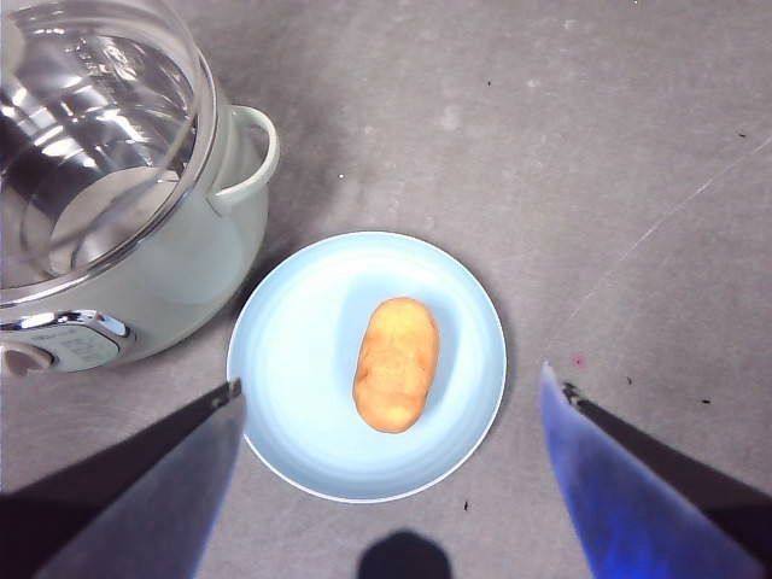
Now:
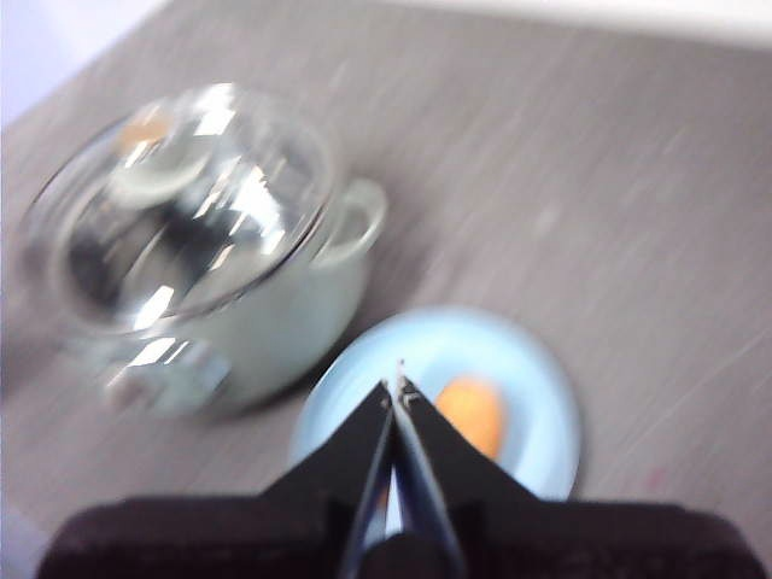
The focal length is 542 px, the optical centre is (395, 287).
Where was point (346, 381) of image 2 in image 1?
[264, 318]
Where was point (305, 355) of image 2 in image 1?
[214, 298]
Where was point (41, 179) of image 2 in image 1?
out of view
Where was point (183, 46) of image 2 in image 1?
out of view
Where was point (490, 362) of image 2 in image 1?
[412, 277]
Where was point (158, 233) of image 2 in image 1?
[2, 173]
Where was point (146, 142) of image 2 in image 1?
out of view
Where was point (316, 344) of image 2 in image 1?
[225, 285]
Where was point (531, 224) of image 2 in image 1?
[436, 122]
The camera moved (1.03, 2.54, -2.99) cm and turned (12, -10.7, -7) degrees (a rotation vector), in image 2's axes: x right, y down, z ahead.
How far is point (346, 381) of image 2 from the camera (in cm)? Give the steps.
In image 1: (264, 318)
Lens distortion: small
Corrected for the turn = (264, 318) rotated by (-12, 10.7, 7) degrees = (356, 422)
Parallax in y = 422 − 381 = 41 px
Pixels from centre = 422 − 287 = 135 px
Depth = (focal length × move down − pixels from centre × move ahead) / parallax = (542 × 2.54 − 135 × (-2.99)) / 41 = (1376.68 − (-403.65)) / 41 = 1780.33 / 41 = 43.4 cm
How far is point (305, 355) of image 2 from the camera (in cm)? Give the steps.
In image 1: (214, 298)
Lens distortion: small
Corrected for the turn = (214, 298) rotated by (-12, 10.7, 7) degrees = (312, 395)
Parallax in y = 395 − 355 = 40 px
Pixels from centre = 395 − 287 = 108 px
Depth = (focal length × move down − pixels from centre × move ahead) / parallax = (542 × 2.54 − 108 × (-2.99)) / 40 = (1376.68 − (-322.92)) / 40 = 1699.6 / 40 = 42.5 cm
